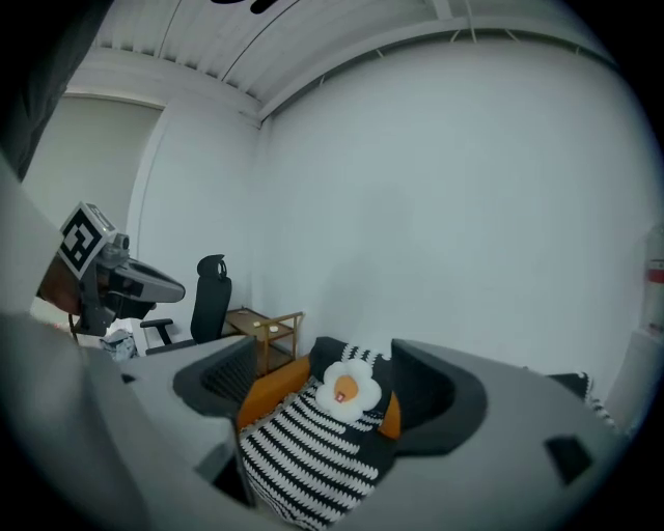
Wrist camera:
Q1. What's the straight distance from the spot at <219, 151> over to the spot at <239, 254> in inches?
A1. 41.3in

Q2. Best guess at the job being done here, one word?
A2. Tidying

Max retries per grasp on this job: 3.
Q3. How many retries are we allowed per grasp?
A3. 3 retries

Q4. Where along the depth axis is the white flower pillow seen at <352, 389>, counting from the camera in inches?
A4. 25.3in

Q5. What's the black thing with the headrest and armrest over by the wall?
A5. It's an office chair with a headrest.

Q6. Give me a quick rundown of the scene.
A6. A wide fisheye view of a white-walled room, with grey gripper parts across the bottom of the frame. Between them is an orange seat with a striped throw and a flower cushion, with a wooden cart and a black desk chair behind it. On the left, a hand holds another gripper device with a square marker on it.

